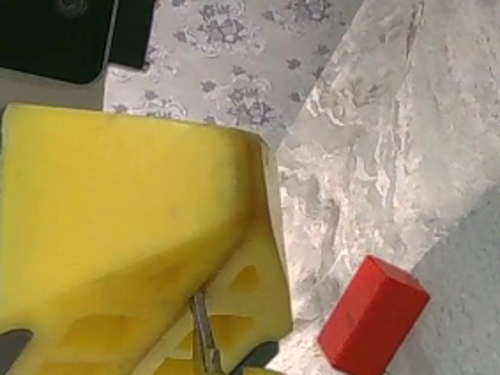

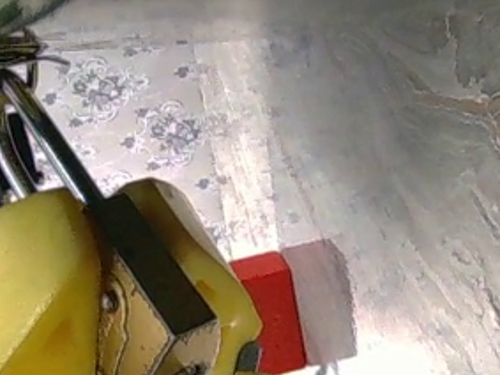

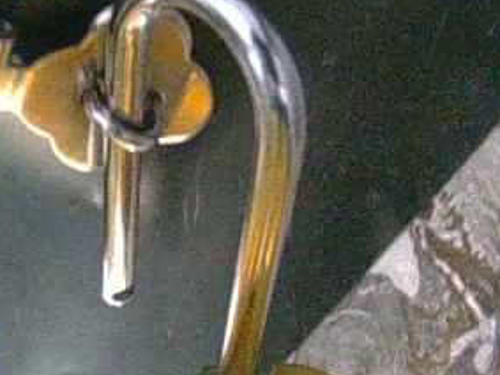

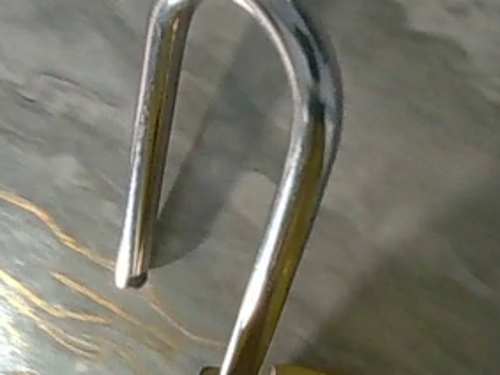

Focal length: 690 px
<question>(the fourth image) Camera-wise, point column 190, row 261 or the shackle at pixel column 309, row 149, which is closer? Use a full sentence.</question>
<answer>Of point column 190, row 261 and the shackle at pixel column 309, row 149, nearest the camera position is the shackle at pixel column 309, row 149.</answer>
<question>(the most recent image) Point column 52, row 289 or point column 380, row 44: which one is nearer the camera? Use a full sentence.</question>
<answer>Of point column 52, row 289 and point column 380, row 44, nearest the camera position is point column 380, row 44.</answer>
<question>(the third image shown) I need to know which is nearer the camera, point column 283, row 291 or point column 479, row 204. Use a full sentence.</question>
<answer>Of the two, point column 283, row 291 and point column 479, row 204, the one nearest the camera is point column 479, row 204.</answer>
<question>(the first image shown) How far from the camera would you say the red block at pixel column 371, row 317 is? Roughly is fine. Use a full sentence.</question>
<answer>From the lens, the red block at pixel column 371, row 317 is about 37 centimetres away.</answer>
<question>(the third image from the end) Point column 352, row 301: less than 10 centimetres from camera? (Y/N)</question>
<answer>N</answer>
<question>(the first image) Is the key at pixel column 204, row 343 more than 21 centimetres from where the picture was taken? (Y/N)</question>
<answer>N</answer>
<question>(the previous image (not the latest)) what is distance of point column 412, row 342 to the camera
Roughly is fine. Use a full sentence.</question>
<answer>Along the camera's viewing axis, point column 412, row 342 is 11 centimetres out.</answer>
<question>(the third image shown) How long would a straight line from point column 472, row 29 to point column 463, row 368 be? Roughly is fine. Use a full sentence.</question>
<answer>As the crow flies, point column 472, row 29 to point column 463, row 368 is 5 centimetres.</answer>
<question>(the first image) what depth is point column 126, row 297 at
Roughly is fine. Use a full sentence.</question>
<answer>The distance between the lens and point column 126, row 297 is 9 centimetres.</answer>
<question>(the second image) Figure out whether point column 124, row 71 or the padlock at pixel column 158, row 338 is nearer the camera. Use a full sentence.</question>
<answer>Between the padlock at pixel column 158, row 338 and point column 124, row 71, the lens is nearest to the padlock at pixel column 158, row 338.</answer>
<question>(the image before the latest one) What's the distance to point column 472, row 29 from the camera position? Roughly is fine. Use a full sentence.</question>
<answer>The estimated depth of point column 472, row 29 from the camera is 9 centimetres.</answer>
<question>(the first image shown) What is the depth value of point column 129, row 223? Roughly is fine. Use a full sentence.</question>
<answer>From the look of it, point column 129, row 223 is 9 centimetres from the camera.</answer>
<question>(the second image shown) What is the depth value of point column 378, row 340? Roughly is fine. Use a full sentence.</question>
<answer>Point column 378, row 340 is at a depth of 23 centimetres.</answer>
